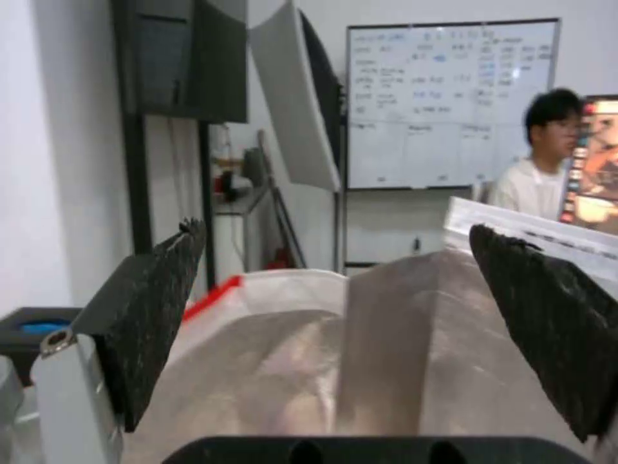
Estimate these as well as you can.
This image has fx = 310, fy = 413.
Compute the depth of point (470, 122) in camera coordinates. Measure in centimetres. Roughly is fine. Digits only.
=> 261
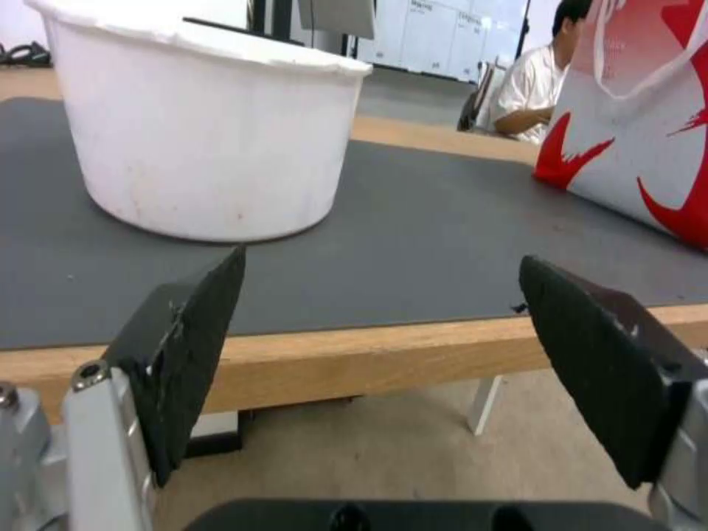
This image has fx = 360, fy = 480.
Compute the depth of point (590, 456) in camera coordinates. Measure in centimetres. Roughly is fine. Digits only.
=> 128
